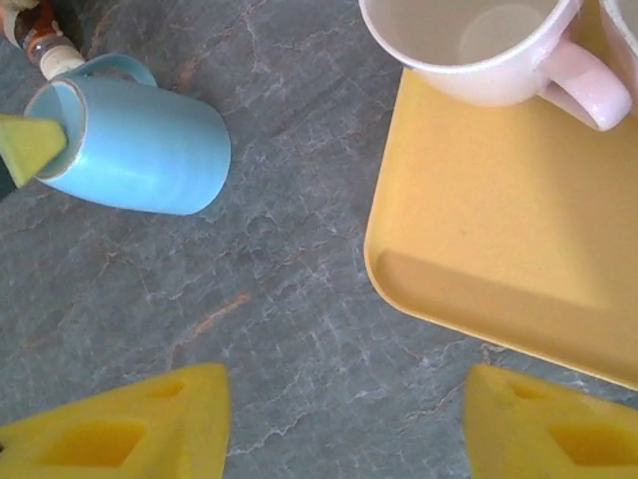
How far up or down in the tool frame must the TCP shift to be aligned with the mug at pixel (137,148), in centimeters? For the arm to point straight at the mug at pixel (137,148), its up/down shift in the gripper's own frame is 3.9 cm down.
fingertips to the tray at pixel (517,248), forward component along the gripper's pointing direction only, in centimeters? About 15.9 cm along the axis.
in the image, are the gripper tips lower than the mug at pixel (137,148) Yes.
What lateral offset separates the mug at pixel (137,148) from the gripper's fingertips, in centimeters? For the mug at pixel (137,148): 12.0 cm to the left.
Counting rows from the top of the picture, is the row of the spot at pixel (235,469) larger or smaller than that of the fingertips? The row number is larger for the spot at pixel (235,469).
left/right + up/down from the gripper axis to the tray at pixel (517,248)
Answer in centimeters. Aligning the claw with the tray at pixel (517,248) in the gripper's frame takes 8.6 cm to the right and 7.2 cm down.
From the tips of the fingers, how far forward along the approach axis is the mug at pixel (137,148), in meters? 0.215 m ahead.
